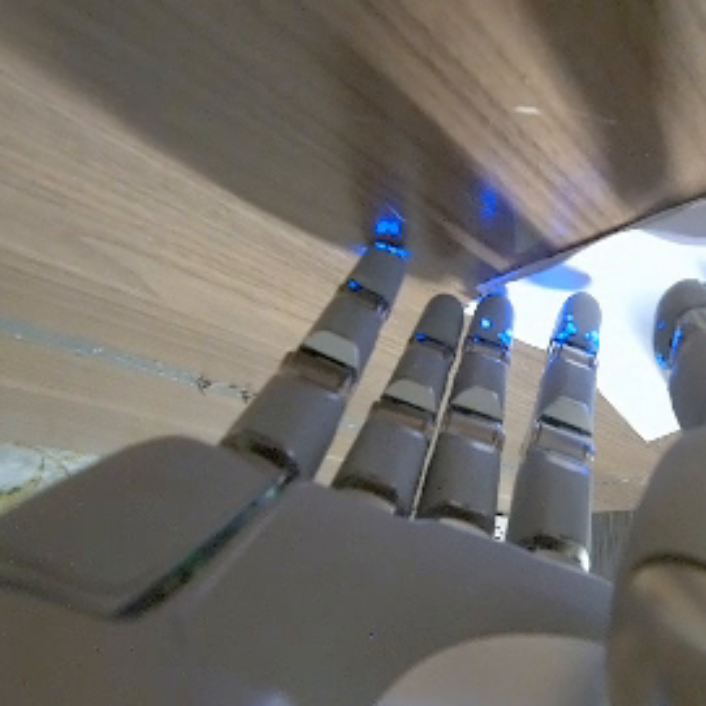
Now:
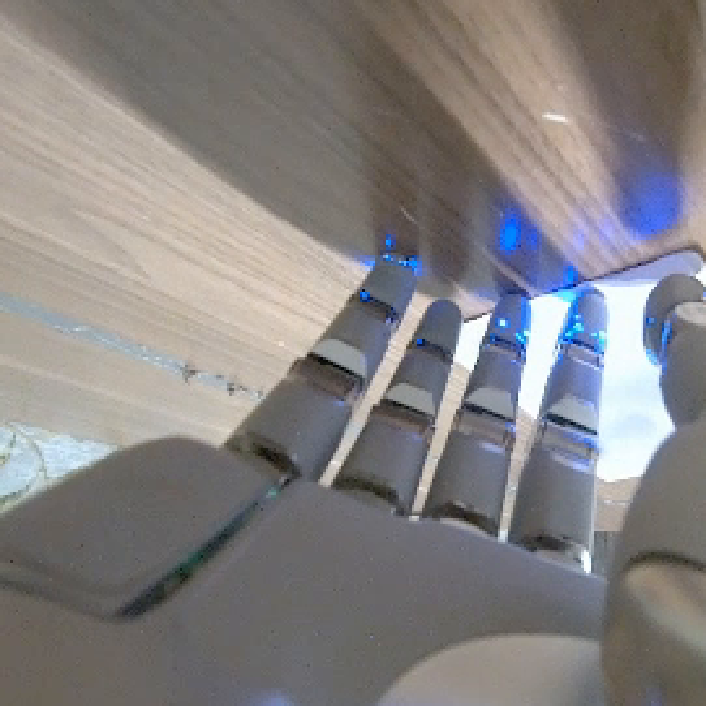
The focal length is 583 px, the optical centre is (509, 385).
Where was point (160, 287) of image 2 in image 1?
[169, 304]
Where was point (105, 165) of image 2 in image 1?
[108, 192]
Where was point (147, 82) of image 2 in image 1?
[140, 111]
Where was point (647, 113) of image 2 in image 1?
[614, 98]
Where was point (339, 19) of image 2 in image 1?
[314, 36]
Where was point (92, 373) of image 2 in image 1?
[112, 393]
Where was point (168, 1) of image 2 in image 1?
[153, 34]
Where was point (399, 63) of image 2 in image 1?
[374, 72]
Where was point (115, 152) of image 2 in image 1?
[116, 179]
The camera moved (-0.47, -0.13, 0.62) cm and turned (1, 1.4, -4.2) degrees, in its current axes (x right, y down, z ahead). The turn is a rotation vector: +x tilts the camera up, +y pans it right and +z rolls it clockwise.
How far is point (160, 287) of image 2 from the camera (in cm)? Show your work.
In image 1: (169, 304)
Lens distortion: small, but non-square pixels can throw off triangulation
Depth ≈ 20.6 cm
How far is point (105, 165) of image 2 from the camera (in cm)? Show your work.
In image 1: (108, 192)
Lens distortion: small, but non-square pixels can throw off triangulation
Depth ≈ 14.7 cm
